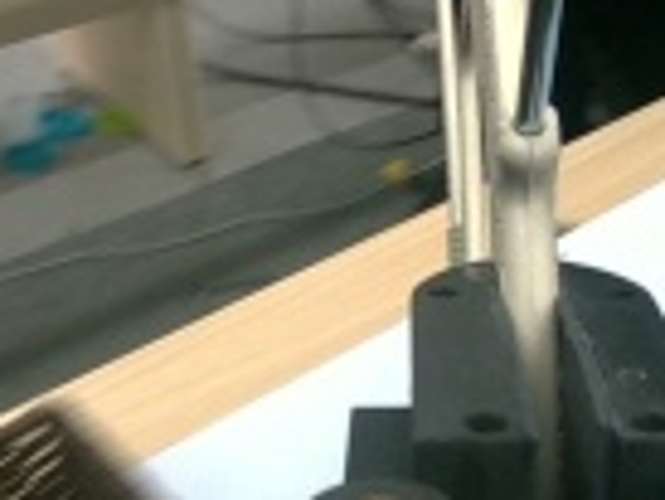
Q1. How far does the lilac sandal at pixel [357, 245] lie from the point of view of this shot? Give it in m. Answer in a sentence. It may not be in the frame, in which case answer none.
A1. none

Q2. Give a pixel on a cream bar, and its distance along the optical axis in m. It may not be in the frame, in which case answer none.
A2. [526, 225], 0.11 metres

